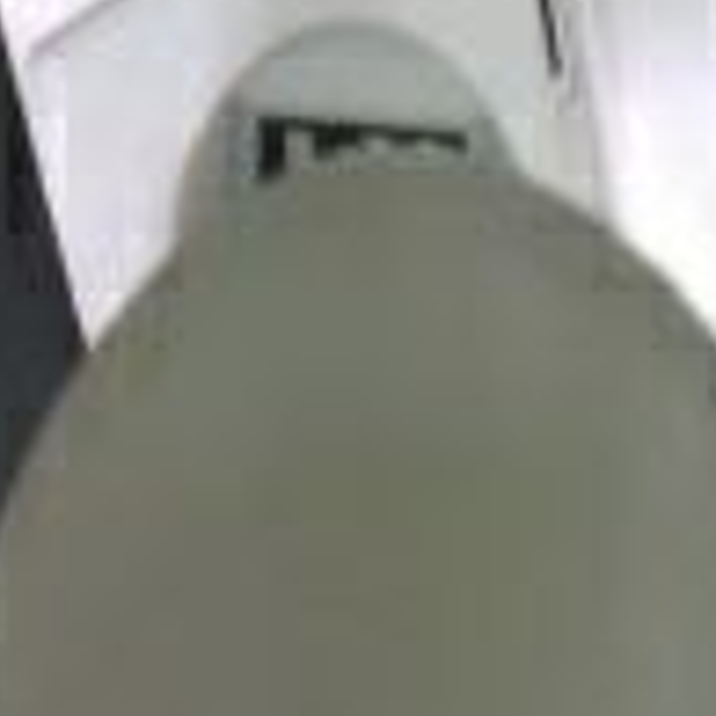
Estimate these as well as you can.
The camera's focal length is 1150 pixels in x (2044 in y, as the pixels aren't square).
<question>What's the camera depth reading for the surface at (617,91)?</question>
<answer>Around 17.0 centimeters.</answer>
<question>What distance is the surface at (442,588) from the camera at?</question>
<answer>Around 6.8 centimeters.</answer>
<question>How far back from the lens is the surface at (18,186)?</question>
<answer>Around 19.2 centimeters.</answer>
<question>Say which is more distant from the camera: the surface at (588,588) or the surface at (164,54).</question>
<answer>The surface at (164,54).</answer>
<question>Estimate, in the real 3D scene, the distance from the surface at (412,683) to the surface at (588,588).</question>
<answer>Around 1.1 centimeters.</answer>
<question>Please estimate how far the surface at (442,588) lies from the surface at (617,91).</question>
<answer>Around 11.1 centimeters.</answer>
<question>Is it more than 10 centimeters from the camera to the surface at (412,683)? Reply YES or NO.</question>
<answer>NO.</answer>
